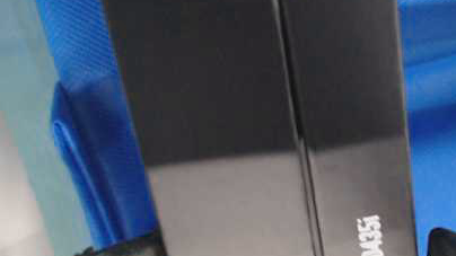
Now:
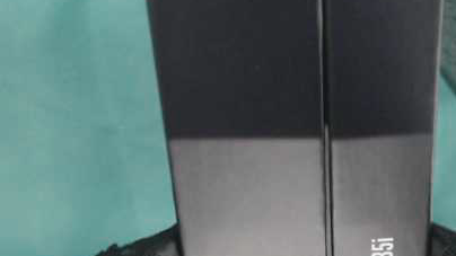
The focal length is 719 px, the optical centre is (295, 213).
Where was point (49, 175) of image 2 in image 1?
out of view
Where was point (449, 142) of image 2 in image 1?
out of view
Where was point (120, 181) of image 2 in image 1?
out of view
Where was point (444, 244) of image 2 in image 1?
on the gripper
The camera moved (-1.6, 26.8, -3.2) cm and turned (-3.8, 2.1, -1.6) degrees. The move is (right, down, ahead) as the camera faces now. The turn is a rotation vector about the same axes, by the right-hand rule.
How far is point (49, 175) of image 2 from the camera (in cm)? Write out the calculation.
Same point in image 1: out of view, so can't triangulate
Depth by eye: about 44.6 cm
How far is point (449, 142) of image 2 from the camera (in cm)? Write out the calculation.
Same point in image 1: out of view, so can't triangulate
Depth by eye: about 46.4 cm
